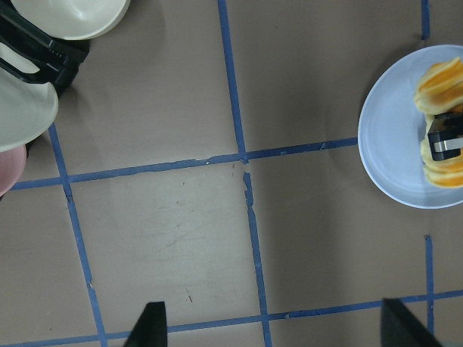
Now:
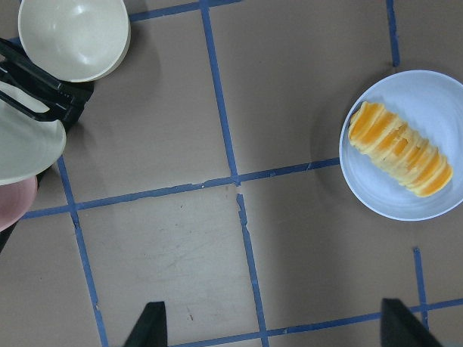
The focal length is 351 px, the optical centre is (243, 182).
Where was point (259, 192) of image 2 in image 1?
[267, 171]
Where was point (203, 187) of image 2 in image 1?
[207, 163]
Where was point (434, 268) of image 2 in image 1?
[445, 258]
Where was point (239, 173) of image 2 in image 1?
[247, 150]
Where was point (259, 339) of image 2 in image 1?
[259, 323]
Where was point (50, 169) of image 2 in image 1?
[41, 138]
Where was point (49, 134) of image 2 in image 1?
[39, 98]
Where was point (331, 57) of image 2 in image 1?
[355, 25]
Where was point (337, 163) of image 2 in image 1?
[353, 143]
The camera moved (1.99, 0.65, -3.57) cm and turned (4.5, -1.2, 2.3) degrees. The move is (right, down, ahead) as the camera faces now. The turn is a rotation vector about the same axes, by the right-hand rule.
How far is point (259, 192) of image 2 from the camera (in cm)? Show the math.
Same point in image 1: (267, 171)
Lens distortion: small
Corrected for the turn = (267, 171) rotated by (-4.5, 1.2, -2.3) degrees = (275, 197)
Shift in x = 275 − 259 = 16 px
Pixels from centre = 275 − 243 = 32 px
Depth = (focal length × move right − pixels from centre × move ahead) ÷ shift = (351 × 1.99 − 32 × (-3.57)) ÷ 16 = (698.49 − (-114.24)) ÷ 16 = 812.73 ÷ 16 = 50.8 cm
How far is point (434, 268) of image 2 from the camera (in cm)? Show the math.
Same point in image 1: (445, 258)
Lens distortion: small
Corrected for the turn = (445, 258) rotated by (-4.5, 1.2, -2.3) degrees = (463, 280)
Shift in x = 463 − 434 = 29 px
Pixels from centre = 463 − 243 = 220 px
Depth = (focal length × move right − pixels from centre × move ahead) ÷ shift = (351 × 1.99 − 220 × (-3.57)) ÷ 29 = (698.49 − (-785.4)) ÷ 29 = 1483.89 ÷ 29 = 51.2 cm
